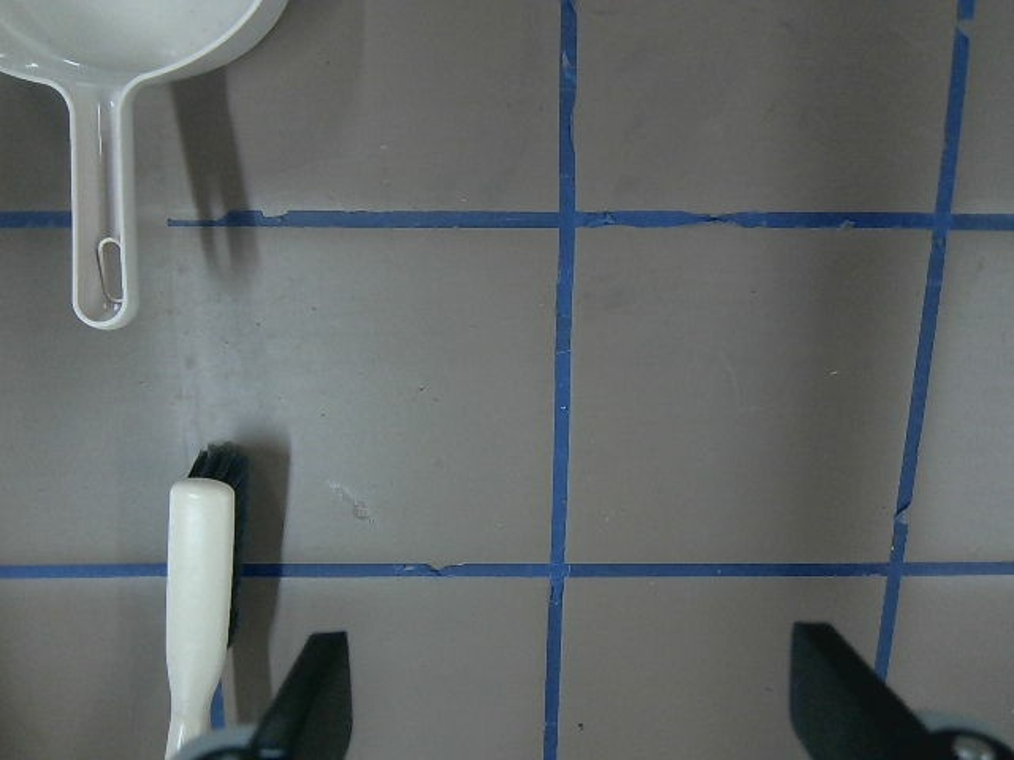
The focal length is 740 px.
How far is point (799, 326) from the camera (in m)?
0.48
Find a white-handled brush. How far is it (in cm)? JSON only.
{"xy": [206, 505], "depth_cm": 44.6}
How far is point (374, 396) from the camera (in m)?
0.49
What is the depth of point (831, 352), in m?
0.48
